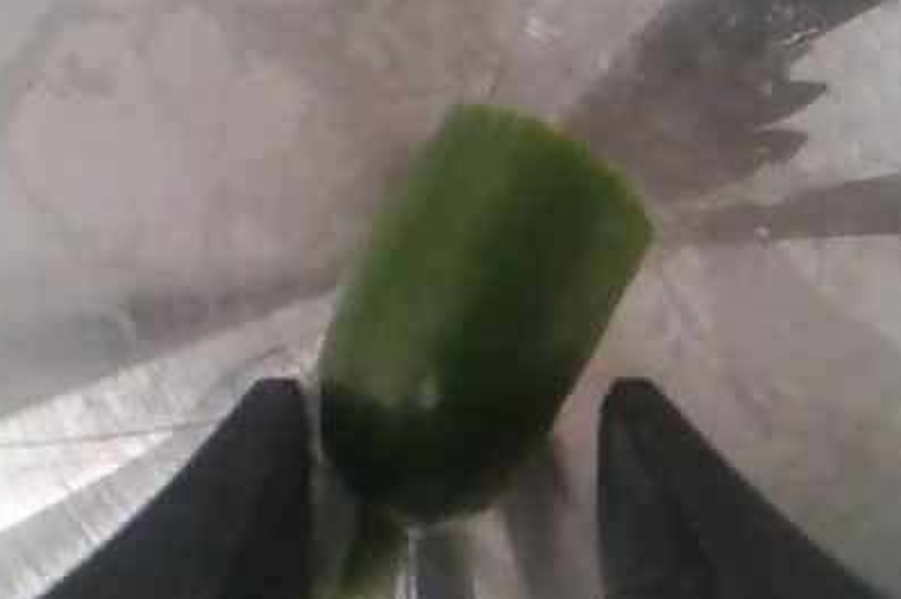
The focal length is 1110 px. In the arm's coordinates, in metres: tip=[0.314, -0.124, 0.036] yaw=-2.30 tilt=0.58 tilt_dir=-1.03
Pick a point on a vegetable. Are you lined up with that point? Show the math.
Vegetable: at (480, 307)
Going straight down, the gripper lands at: (456, 460)
Error right in the image: about 0.001 m
Error up in the image: about 0.016 m
Image right, in the arm's axes = (cos(yaw), sin(yaw)) = (cos(-2.30), sin(-2.30)) = (-0.666, -0.746)
Image up, in the arm's axes = (-sin(yaw), cos(yaw)) = (0.746, -0.666)
Move = error right * image right + error up * image up = 0.001 * (-0.666, -0.746) + 0.016 * (0.746, -0.666) = (0.011, -0.011) m
New position = tip + move = (0.314, -0.124) + (0.011, -0.011) = (0.325, -0.135) m
Length of the move = sqrt(0.011^2 + (-0.011)^2) = 0.016 m
Lined up (within 0.02 m)? 0.016 < 0.02, so yes
